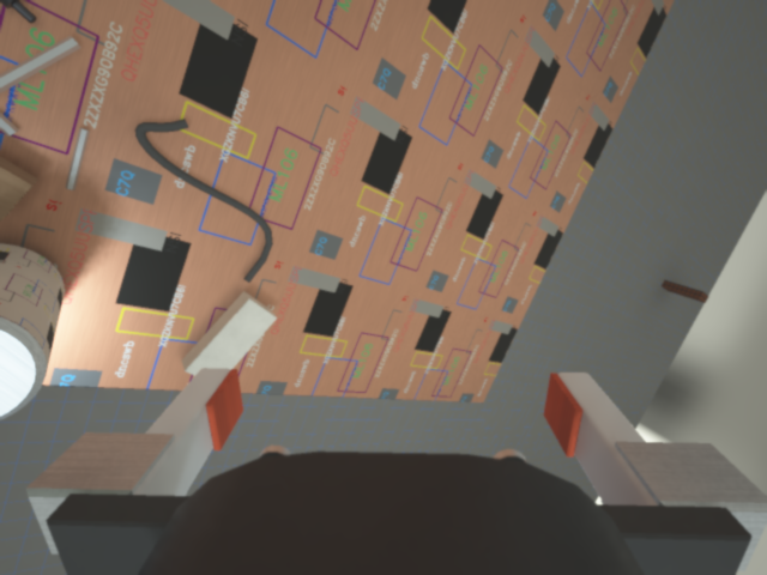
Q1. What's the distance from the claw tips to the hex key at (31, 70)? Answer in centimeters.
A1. 30.5 cm

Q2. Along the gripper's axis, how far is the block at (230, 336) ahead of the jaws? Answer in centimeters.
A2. 22.7 cm

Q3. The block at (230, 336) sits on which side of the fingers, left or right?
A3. left

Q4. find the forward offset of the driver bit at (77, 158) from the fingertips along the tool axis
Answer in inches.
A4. 7.3 in

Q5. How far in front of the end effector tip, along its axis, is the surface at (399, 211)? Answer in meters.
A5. 0.351 m

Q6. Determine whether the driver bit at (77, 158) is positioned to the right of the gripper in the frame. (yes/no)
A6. no

